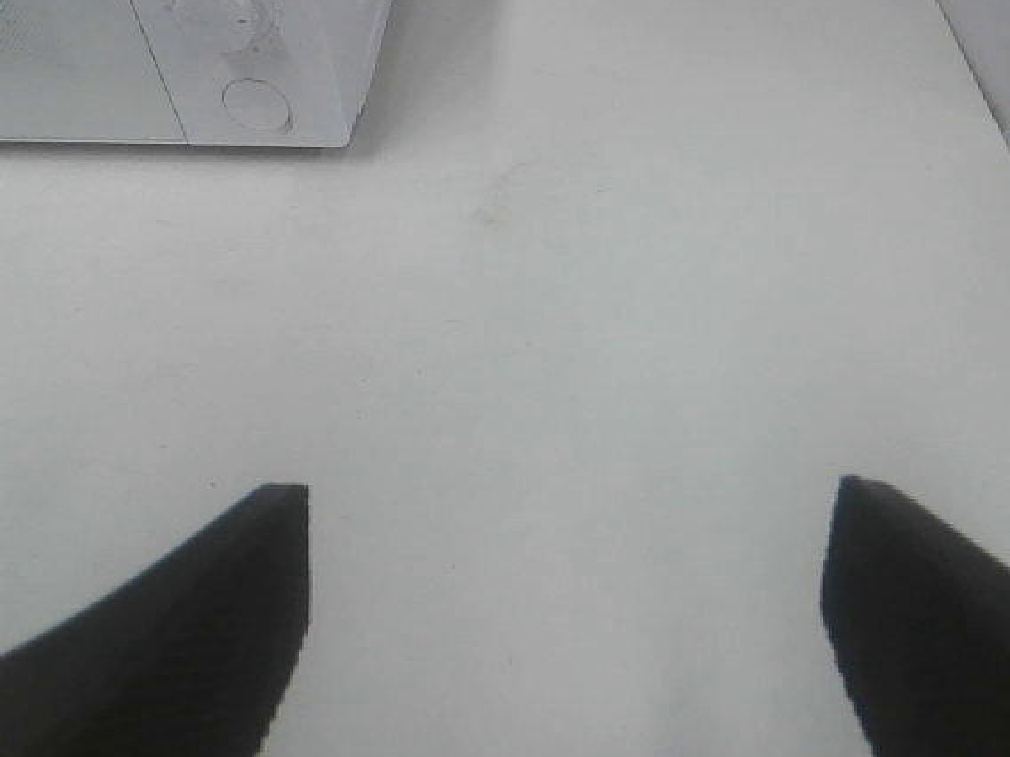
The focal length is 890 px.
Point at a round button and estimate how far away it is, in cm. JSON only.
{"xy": [255, 103], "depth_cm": 48.9}
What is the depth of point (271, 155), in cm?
53.3
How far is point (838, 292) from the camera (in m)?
0.47
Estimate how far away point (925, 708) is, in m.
0.09
